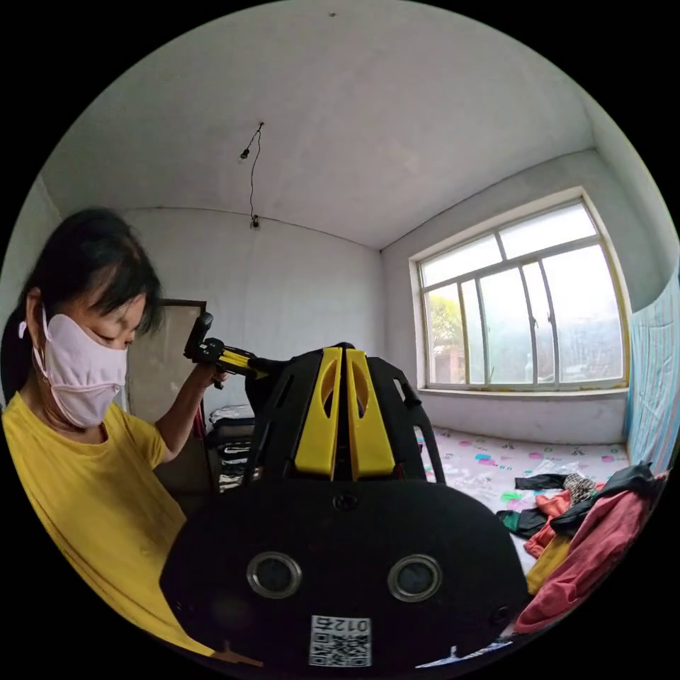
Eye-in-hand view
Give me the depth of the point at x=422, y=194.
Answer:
1.78 metres
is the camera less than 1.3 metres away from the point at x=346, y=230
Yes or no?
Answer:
no
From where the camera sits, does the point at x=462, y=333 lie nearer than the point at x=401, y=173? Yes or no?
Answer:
no
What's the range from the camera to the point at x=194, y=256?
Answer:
1.79 metres
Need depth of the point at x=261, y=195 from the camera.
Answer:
1.80 metres
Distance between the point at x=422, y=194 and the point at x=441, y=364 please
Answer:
2.07 metres
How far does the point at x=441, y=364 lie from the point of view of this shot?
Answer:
2.27 metres
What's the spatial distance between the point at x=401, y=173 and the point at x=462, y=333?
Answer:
1.90 metres
